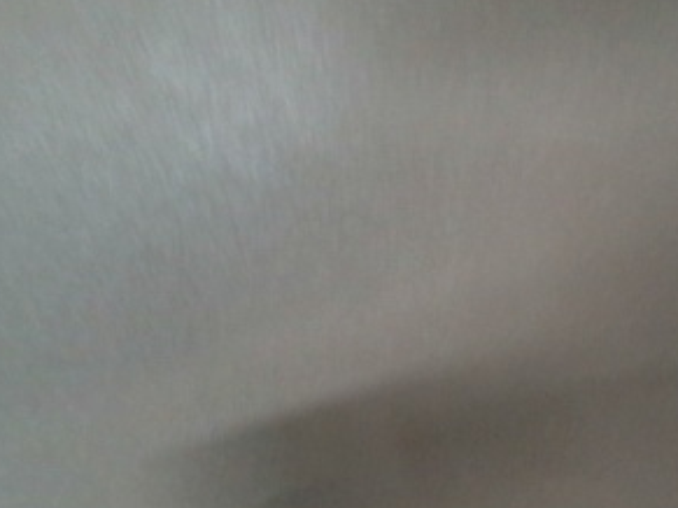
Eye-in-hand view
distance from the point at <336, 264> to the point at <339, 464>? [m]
0.039
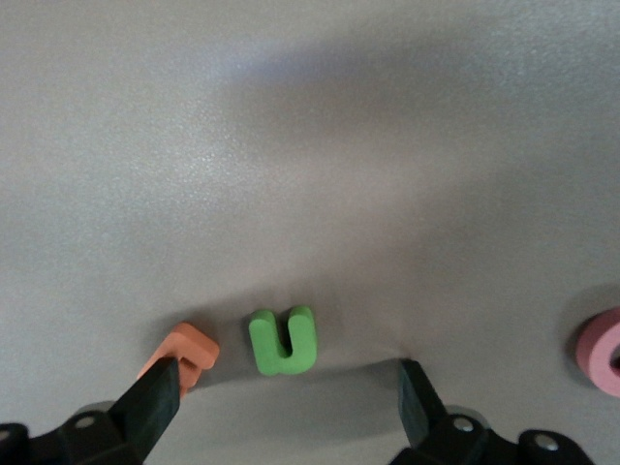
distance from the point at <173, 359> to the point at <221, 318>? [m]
0.025
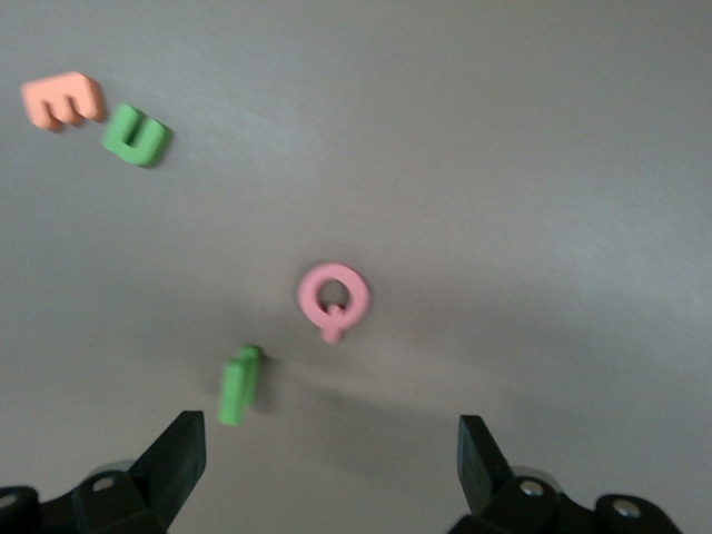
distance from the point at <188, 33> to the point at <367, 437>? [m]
0.221
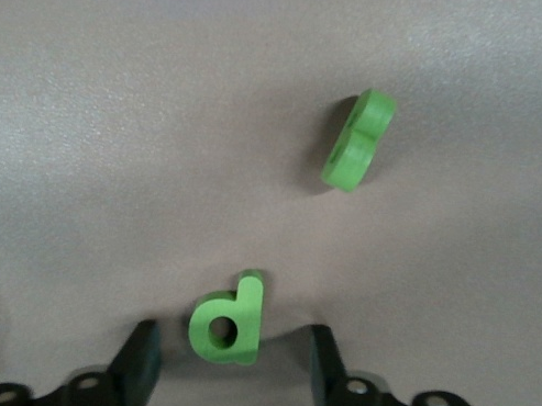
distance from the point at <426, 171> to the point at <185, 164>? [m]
0.081
